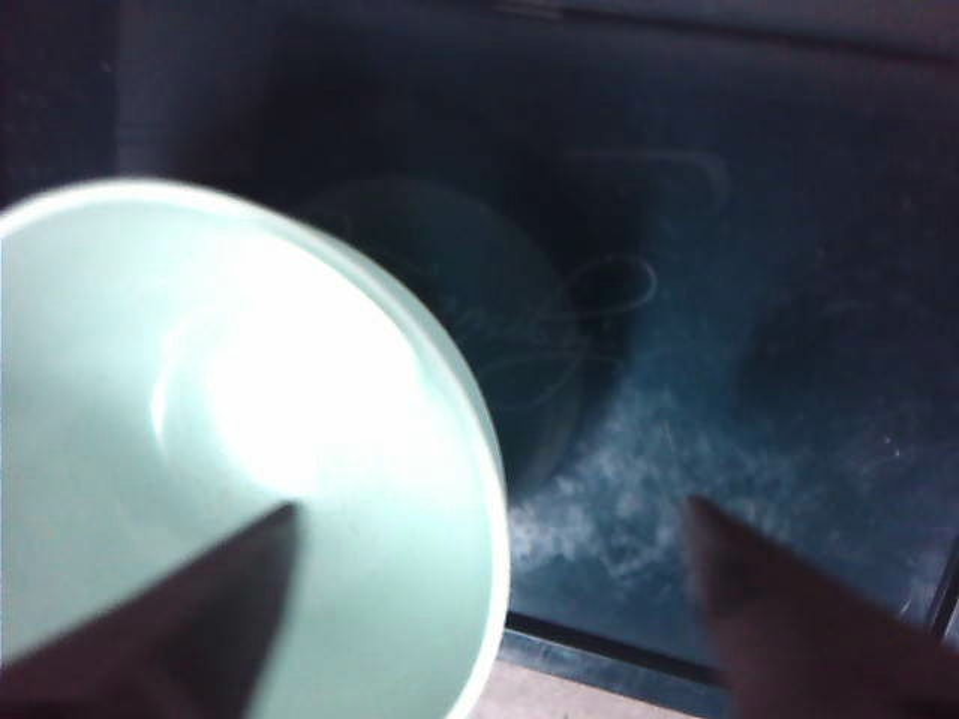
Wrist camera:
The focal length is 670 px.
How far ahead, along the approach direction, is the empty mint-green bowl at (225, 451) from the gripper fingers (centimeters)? 3.9
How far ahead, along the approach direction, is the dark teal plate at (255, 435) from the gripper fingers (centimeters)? 4.0
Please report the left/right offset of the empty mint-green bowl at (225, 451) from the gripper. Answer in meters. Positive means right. -0.064
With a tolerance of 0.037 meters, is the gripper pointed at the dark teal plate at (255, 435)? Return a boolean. false
